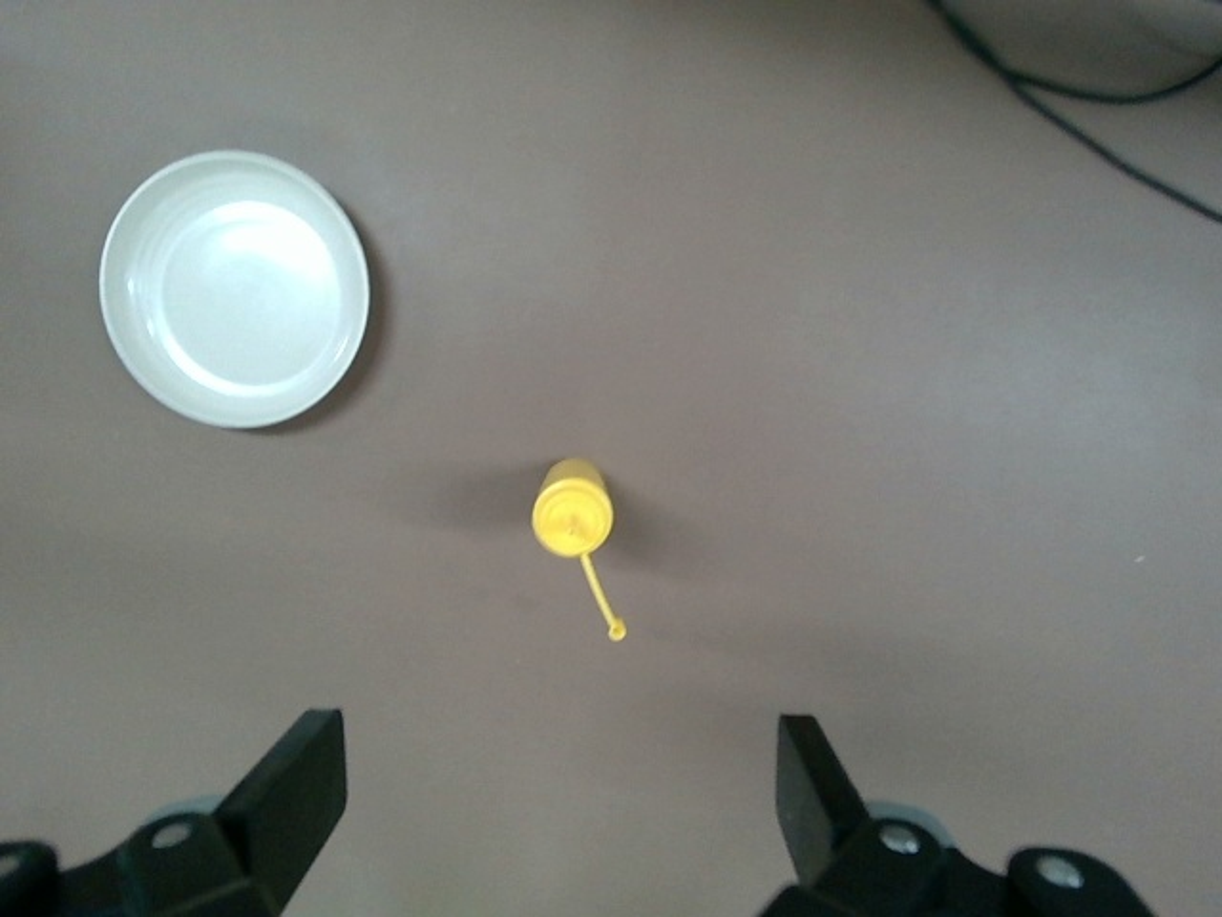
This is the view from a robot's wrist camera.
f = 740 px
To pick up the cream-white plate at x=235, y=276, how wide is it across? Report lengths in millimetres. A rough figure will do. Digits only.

197

